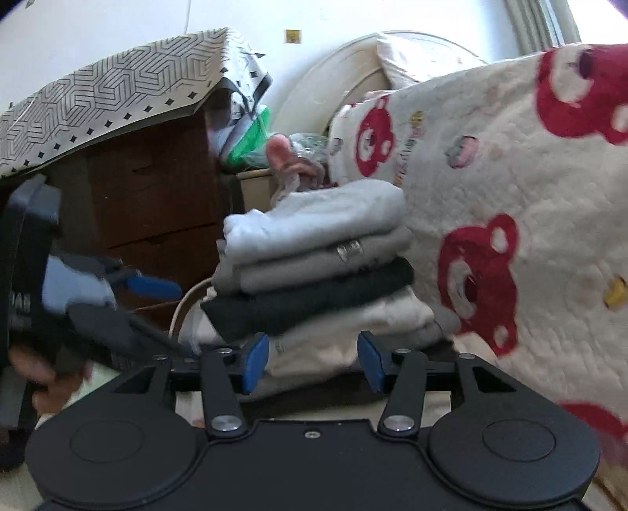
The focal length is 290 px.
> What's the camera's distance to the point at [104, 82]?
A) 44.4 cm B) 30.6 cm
A)
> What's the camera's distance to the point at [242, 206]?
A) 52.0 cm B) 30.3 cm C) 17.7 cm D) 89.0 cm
D)
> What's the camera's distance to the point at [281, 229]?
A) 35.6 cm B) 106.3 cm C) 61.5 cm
A)
